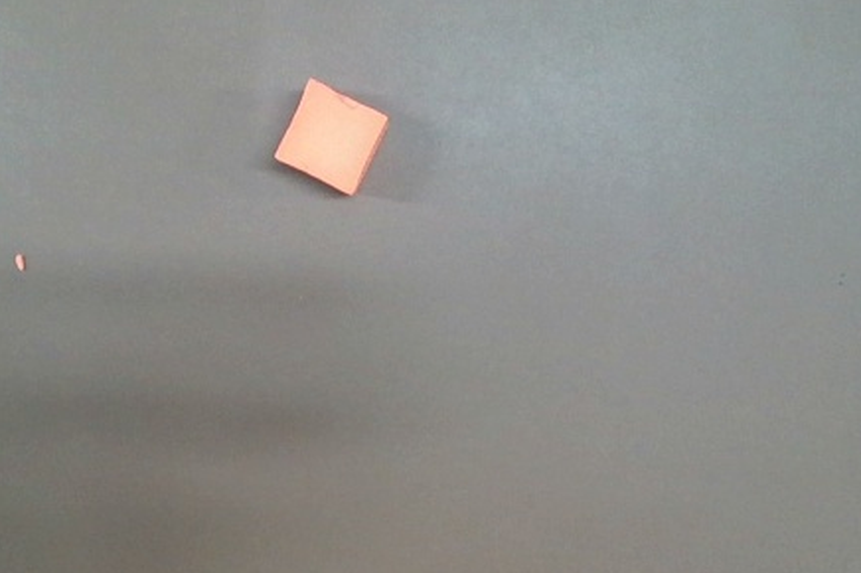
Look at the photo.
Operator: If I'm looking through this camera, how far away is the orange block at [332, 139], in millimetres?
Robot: about 544mm
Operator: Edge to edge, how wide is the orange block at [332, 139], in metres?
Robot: about 0.066m
